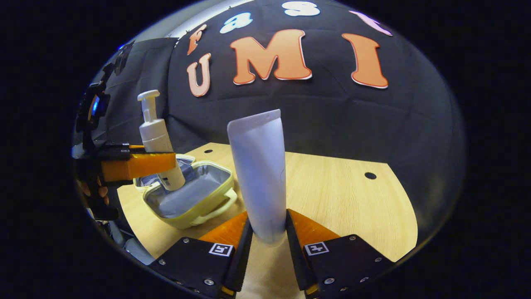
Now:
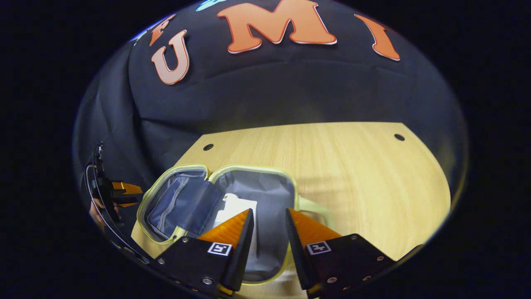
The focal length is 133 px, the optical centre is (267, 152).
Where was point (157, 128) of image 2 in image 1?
[177, 126]
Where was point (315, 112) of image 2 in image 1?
[292, 140]
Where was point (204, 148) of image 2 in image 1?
[205, 151]
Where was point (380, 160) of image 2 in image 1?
[328, 188]
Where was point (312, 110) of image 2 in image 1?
[288, 138]
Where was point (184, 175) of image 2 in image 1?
[181, 161]
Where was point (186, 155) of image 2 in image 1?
[191, 152]
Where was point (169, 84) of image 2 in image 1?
[195, 96]
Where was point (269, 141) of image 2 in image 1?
hidden
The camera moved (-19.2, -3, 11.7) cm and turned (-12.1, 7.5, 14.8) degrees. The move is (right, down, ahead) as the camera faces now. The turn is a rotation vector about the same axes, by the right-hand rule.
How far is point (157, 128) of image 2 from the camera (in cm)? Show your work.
Same point in image 1: (177, 126)
Lens distortion: too large to triangulate
Estimated depth ≈ 60.1 cm
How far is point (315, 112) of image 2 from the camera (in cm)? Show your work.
Same point in image 1: (292, 140)
Lens distortion: too large to triangulate
Estimated depth ≈ 48.1 cm
